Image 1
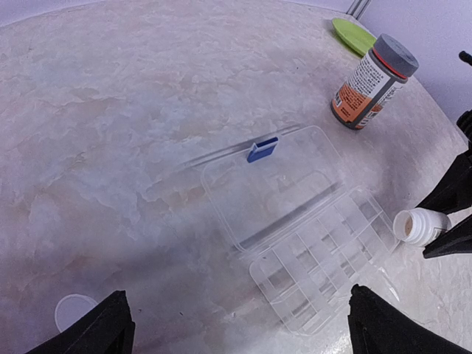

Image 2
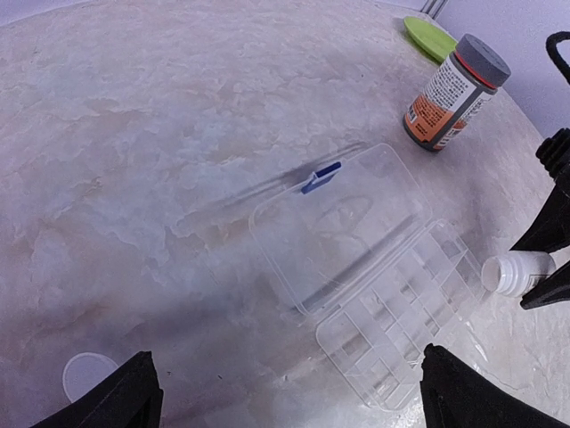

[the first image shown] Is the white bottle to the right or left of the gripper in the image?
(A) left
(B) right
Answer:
B
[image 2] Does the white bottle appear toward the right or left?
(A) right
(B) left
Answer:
A
